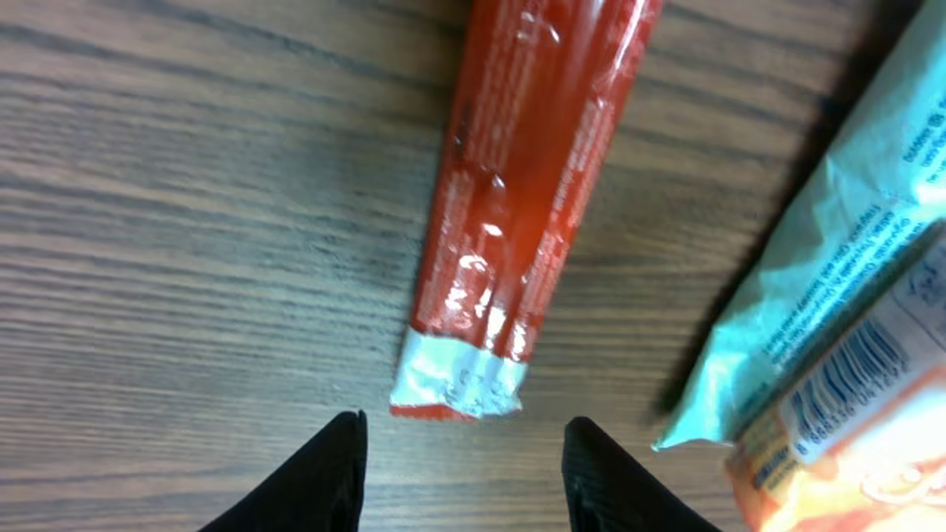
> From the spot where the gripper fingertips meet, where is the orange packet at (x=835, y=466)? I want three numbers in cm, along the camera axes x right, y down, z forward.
[8.2, 1.0, 1.1]
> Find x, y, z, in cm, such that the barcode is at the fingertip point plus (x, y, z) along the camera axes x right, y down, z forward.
[8.1, -1.1, 0.4]
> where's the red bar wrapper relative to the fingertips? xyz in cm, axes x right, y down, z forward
[1.4, -7.0, -1.6]
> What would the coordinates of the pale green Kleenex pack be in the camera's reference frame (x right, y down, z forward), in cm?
[7.5, -1.1, 8.9]
